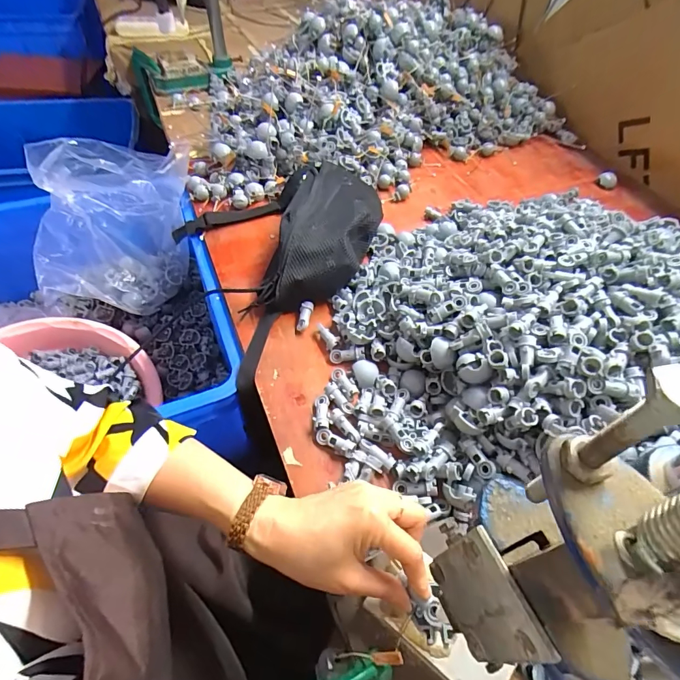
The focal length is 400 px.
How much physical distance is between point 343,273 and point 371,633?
1.325 feet

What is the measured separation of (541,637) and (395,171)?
77.2 cm

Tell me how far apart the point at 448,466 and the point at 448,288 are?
20.4 cm

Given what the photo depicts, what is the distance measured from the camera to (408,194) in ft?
2.537

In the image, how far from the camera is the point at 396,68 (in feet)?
2.815

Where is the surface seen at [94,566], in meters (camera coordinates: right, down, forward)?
(-0.146, 0.135, 0.241)

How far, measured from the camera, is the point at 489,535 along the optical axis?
0.177m

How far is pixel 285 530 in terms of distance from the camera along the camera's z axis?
0.293 meters

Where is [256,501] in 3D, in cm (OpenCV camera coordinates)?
(-6.5, 12.6, 31.7)

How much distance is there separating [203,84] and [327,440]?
3.691ft

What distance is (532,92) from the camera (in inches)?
39.96

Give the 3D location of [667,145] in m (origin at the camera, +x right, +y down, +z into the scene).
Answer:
(0.680, -0.405, 0.840)

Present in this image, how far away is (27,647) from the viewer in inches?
8.29

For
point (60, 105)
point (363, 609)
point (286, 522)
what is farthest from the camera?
point (60, 105)

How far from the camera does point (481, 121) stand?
0.921m

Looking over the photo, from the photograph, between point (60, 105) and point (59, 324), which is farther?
point (60, 105)

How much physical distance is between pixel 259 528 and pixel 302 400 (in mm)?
196

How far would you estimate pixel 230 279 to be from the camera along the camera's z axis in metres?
0.621

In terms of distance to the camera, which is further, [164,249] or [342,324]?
[164,249]

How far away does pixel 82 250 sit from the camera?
0.756 m

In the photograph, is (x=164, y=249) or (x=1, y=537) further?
(x=164, y=249)

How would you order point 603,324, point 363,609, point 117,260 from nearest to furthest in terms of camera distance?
1. point 363,609
2. point 603,324
3. point 117,260

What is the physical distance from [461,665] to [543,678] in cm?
6.8
